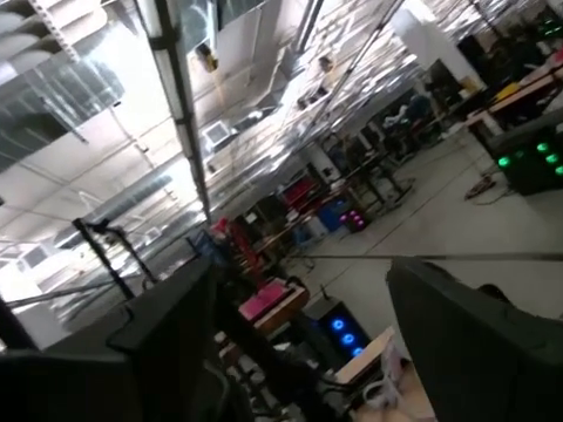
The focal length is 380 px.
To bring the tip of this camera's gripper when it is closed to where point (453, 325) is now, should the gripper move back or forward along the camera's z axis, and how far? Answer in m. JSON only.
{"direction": "back", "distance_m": 0.032}

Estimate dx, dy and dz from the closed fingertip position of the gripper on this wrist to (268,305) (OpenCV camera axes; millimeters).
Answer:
(-84, 511, 2032)

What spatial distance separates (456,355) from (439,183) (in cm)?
596.6

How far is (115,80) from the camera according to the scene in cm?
259.8

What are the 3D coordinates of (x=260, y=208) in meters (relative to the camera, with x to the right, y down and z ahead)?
(-0.305, -0.046, 5.623)

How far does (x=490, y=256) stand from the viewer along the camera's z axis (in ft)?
9.541

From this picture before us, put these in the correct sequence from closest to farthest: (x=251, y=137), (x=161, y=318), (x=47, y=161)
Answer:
(x=161, y=318) < (x=47, y=161) < (x=251, y=137)

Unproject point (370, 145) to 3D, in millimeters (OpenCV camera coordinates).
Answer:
(1316, -972, 5699)

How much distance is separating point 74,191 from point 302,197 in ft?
9.897

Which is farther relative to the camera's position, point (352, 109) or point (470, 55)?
point (352, 109)

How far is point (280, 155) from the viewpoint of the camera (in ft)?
18.067

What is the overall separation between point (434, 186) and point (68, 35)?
16.261 feet

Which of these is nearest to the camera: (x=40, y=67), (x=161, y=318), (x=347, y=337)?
(x=161, y=318)

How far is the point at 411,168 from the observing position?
5922 mm

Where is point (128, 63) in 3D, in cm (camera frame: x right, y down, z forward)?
(-105.0, -101.0, 256.7)

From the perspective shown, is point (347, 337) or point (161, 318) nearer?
point (161, 318)

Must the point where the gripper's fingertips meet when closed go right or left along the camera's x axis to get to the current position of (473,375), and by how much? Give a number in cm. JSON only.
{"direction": "right", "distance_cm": 2.8}

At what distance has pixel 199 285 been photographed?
88 mm

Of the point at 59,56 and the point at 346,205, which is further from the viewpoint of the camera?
the point at 346,205

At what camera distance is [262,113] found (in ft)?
17.396

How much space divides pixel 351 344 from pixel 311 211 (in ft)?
10.600

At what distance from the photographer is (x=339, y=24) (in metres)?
4.948

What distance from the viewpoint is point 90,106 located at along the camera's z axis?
2619 mm

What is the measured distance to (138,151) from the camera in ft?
14.649

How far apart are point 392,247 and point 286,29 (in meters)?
2.862

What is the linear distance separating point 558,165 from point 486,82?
1044 mm

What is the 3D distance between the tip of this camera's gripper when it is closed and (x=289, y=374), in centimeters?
69.4
